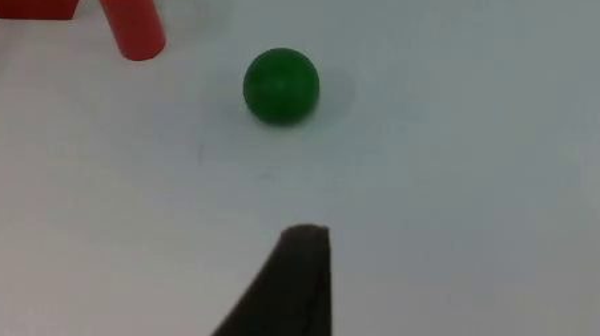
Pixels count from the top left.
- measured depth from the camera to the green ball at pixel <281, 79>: 445 millimeters.
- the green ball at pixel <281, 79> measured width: 41 millimeters.
